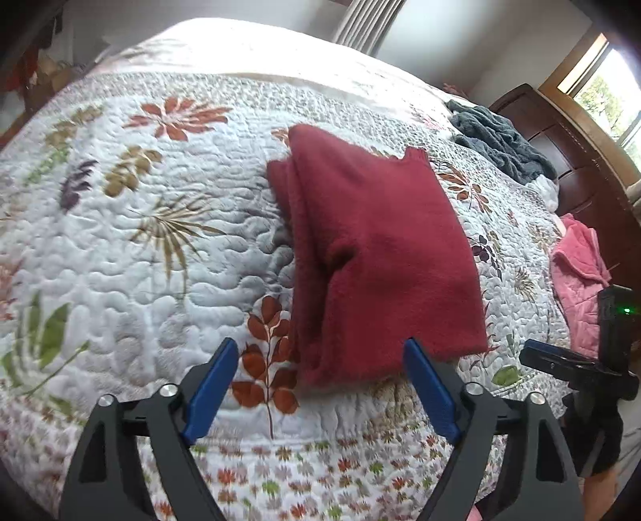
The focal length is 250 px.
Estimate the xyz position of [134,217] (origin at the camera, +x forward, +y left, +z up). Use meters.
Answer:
(0.164, 0.161, 0.046)

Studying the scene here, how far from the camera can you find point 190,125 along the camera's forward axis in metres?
0.248

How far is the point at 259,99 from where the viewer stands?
0.350 m

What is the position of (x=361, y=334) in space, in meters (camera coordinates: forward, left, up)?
(0.148, -0.026, -0.039)

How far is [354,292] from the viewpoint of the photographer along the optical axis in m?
0.149

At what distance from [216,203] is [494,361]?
368 mm

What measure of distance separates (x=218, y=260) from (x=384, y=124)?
515mm

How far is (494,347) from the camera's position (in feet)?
0.818

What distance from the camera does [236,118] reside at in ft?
0.965

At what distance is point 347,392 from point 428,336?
76 mm

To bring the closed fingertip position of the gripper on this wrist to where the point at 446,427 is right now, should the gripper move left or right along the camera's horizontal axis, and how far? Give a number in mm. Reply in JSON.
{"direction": "right", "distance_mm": 45}

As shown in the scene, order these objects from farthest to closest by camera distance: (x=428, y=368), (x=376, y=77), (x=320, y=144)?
(x=376, y=77) > (x=320, y=144) > (x=428, y=368)

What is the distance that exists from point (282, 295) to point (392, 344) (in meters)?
0.095

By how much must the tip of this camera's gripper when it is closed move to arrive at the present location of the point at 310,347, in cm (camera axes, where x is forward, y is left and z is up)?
(2.0, 0.6, -1.4)

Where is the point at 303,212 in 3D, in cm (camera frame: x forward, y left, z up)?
(17.2, 1.2, 4.2)

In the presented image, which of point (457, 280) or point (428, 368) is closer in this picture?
point (428, 368)

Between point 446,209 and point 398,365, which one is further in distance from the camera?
point 446,209

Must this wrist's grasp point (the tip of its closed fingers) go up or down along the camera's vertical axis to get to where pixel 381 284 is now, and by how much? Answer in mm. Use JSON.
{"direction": "up", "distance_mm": 26}

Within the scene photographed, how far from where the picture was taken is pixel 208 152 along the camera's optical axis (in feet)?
0.776

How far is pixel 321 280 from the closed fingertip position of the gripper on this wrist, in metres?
0.041

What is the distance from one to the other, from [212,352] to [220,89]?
452 mm

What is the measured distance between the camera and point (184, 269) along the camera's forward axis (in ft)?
0.550

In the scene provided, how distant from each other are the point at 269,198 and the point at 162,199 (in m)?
0.110

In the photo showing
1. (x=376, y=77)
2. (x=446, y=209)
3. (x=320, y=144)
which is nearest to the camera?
(x=320, y=144)

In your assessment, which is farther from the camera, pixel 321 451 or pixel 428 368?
pixel 321 451

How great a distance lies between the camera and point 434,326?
17.9 centimetres

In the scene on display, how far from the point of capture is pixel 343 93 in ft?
1.636
